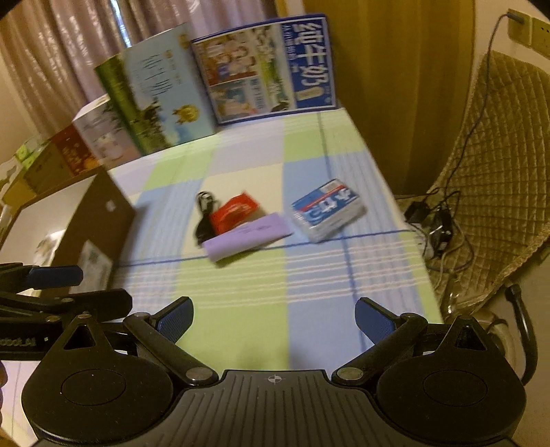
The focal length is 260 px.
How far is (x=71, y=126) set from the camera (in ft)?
1.524

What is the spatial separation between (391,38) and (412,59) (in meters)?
0.089

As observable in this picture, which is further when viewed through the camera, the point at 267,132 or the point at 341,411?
the point at 267,132

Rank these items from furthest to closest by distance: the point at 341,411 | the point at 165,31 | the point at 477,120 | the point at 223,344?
1. the point at 477,120
2. the point at 165,31
3. the point at 223,344
4. the point at 341,411

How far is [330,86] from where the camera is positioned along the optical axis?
1.577 feet

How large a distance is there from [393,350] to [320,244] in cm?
25.8

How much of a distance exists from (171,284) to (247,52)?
46.3 cm

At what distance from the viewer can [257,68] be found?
456 mm

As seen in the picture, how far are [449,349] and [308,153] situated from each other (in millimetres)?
421

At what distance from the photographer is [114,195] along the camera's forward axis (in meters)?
0.371

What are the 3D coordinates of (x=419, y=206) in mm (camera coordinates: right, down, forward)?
(388, -80, 607)

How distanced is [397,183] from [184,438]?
37.89 inches

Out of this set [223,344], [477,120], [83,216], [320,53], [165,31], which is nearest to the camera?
[223,344]

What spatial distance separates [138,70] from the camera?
15.36 inches

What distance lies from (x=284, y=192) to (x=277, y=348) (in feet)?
0.756

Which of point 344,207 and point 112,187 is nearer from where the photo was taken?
point 344,207

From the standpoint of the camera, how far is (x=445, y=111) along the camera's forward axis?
611mm

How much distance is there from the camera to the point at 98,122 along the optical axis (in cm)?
46.5

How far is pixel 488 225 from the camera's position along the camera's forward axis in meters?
0.524

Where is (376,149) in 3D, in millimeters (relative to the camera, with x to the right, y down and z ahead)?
(320, -275, 733)

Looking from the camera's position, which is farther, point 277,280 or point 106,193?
point 106,193

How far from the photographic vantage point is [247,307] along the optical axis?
0.288 m

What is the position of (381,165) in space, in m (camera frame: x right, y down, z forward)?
(0.354, -0.238, 0.784)
